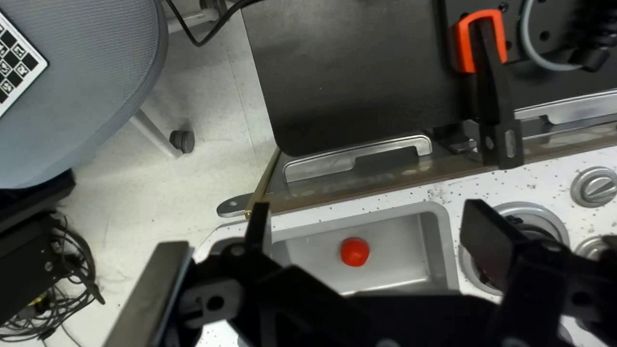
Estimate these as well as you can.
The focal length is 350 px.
1. Which of these two is further from the camera: pixel <389, 269>, pixel <78, 259>?
pixel <78, 259>
2. Which of these two is further from the camera: pixel <344, 248>, pixel <189, 231>?
pixel <189, 231>
3. Which of these two is further from the camera: pixel <40, 284>, pixel <572, 268>?
pixel <40, 284>
4. Depth reading at pixel <601, 181> (meters)? Just the number.
0.399
5. Taking depth into account, what's the distance between pixel <344, 248> and pixel <601, 181> (meters)? Just the number.
0.328
6. Pixel <572, 268> from pixel <40, 284>, distance (meters)? Just the number.
1.316
